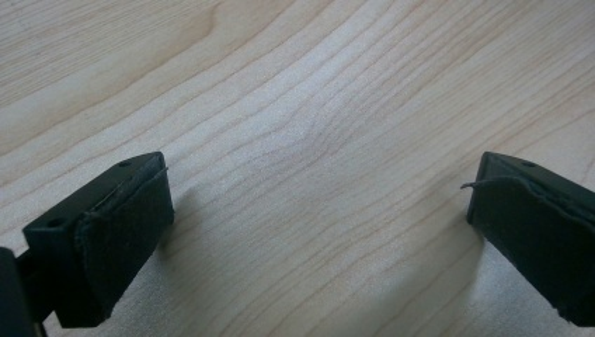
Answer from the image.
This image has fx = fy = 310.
Question: Does the gap between the lens and the point at x=90, y=128 exceed 50 mm? Return a boolean.
Answer: true

Question: Camera-to-point at x=424, y=187 range? Tell me briefly.
Answer: That's 101 mm.

Question: Where along the depth axis is the point at x=146, y=114, counting from the camera? Tell me briefly.
Answer: It's roughly 111 mm from the lens.

Question: depth check: the point at x=82, y=275 vs the point at x=235, y=125, which is farther
Tell me briefly.
Answer: The point at x=235, y=125 is farther.

